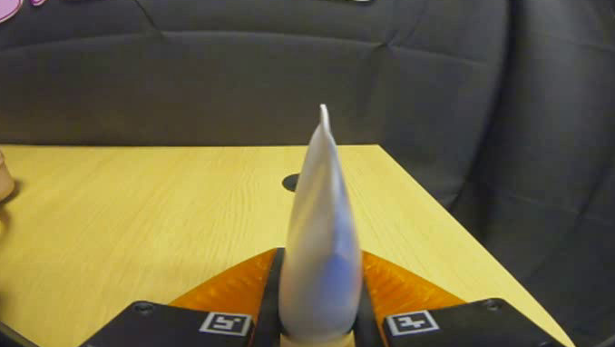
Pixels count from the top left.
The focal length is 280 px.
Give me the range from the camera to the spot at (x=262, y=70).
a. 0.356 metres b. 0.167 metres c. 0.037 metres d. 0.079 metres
a
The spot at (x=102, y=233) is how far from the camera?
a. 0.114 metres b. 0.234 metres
b
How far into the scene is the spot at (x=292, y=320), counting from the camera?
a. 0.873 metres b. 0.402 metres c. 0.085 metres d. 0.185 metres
c
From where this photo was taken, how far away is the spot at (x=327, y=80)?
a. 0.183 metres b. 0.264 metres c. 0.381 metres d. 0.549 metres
c
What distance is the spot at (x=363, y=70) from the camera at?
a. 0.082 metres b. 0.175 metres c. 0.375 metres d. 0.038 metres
c
